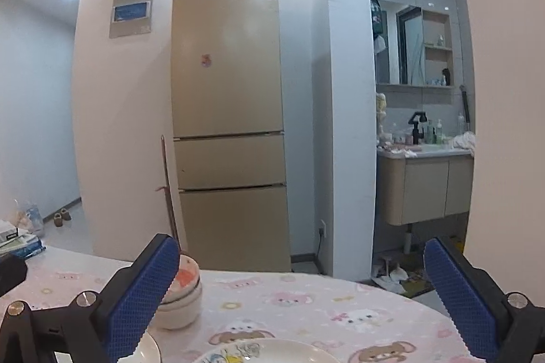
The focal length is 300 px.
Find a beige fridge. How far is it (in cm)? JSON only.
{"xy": [225, 31], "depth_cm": 126.0}
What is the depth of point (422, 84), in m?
1.967
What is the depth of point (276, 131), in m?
1.348
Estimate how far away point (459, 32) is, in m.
2.016
